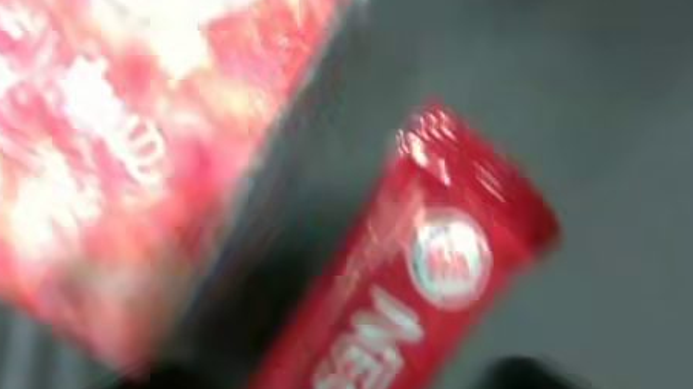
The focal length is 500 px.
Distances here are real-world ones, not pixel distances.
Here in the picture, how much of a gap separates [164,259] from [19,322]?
0.044m

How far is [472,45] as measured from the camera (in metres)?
0.098

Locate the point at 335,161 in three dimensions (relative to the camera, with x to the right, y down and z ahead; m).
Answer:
(-0.002, -0.006, 0.096)

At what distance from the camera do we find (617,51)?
3.89 inches

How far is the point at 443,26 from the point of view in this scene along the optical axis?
0.322 ft

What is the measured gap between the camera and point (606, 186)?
0.323 ft

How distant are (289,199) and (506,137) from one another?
0.044m

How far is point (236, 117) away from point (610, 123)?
0.073m

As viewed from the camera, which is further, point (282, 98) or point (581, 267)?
point (581, 267)

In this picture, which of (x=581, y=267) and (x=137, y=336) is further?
(x=581, y=267)

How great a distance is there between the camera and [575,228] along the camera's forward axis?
0.323 feet

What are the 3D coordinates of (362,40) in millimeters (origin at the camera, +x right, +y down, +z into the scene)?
(3, -30, 98)

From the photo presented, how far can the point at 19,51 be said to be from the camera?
0.073 meters

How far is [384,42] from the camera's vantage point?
0.098 meters

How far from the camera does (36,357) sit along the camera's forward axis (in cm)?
9.3

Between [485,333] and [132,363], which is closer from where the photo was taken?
[132,363]

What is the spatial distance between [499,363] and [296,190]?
5.2 centimetres

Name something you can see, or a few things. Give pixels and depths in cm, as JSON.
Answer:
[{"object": "red Nescafe sachet", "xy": [384, 333], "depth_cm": 7.6}, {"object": "red-pink box", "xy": [101, 115], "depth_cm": 7.3}]
